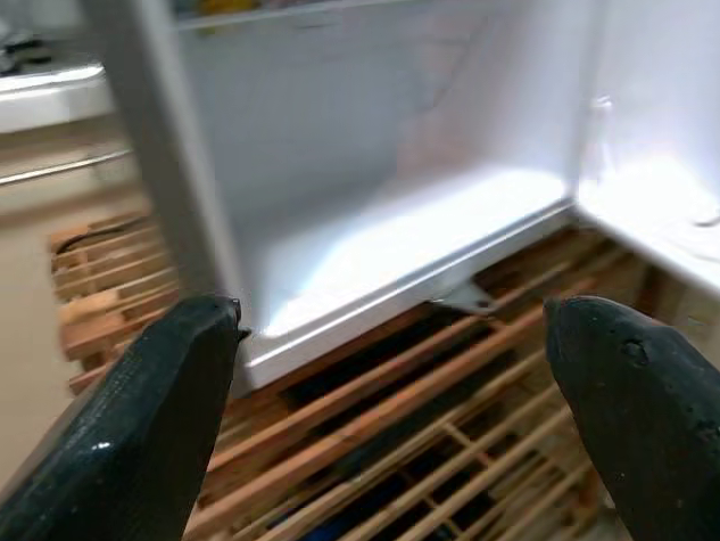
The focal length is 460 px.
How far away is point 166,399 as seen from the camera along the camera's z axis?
0.06m

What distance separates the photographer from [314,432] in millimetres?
333

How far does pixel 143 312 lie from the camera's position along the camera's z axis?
0.41 metres

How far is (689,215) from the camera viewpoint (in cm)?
37.9

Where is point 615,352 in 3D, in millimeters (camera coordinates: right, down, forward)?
(43, 14, 77)

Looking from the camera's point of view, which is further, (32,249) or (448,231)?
(32,249)

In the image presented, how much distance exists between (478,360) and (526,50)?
0.30 m

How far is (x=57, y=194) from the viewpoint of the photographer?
22.09 inches

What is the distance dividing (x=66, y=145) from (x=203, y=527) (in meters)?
0.48

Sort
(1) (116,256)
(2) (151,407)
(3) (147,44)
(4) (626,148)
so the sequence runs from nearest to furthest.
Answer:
(2) (151,407), (3) (147,44), (4) (626,148), (1) (116,256)

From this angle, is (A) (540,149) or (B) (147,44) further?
(A) (540,149)

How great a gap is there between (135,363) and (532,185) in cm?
47.5

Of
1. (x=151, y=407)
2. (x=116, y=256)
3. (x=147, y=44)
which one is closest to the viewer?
(x=151, y=407)

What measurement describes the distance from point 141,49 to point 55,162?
42.6cm

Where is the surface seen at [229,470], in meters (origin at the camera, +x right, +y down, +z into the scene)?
(-0.082, 0.125, 0.288)

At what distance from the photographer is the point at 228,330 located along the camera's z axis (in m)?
0.09

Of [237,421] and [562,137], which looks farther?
[562,137]

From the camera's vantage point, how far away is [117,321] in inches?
15.53

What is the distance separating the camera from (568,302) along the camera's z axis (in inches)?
3.82

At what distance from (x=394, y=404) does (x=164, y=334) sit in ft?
0.96

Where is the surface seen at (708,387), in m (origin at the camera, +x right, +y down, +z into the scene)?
(0.048, 0.016, 0.064)

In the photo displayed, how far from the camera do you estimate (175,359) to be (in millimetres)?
69

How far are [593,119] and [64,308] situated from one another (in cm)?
51.2
